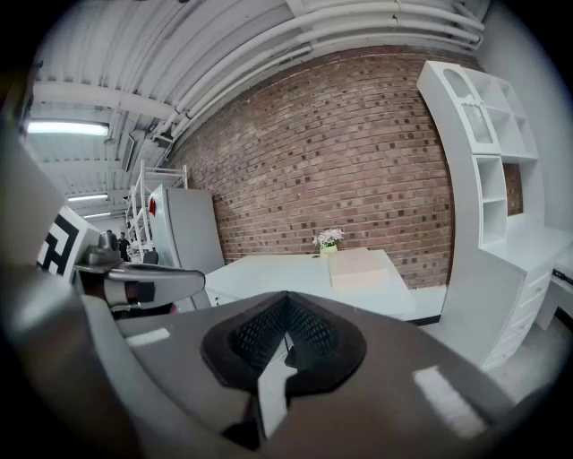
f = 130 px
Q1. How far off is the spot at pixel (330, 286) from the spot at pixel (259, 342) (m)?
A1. Around 0.562 m.

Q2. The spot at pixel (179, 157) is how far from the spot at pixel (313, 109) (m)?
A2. Around 2.163 m.

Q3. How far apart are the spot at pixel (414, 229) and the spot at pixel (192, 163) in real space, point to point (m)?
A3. Around 2.500 m.

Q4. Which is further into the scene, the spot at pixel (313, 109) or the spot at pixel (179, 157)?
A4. The spot at pixel (179, 157).

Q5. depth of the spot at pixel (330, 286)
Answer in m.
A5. Around 0.560 m.

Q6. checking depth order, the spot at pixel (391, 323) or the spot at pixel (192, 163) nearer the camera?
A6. The spot at pixel (391, 323).

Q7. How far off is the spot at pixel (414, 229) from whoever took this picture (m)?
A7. Around 0.731 m.

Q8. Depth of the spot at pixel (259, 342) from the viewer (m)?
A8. Around 0.072 m.

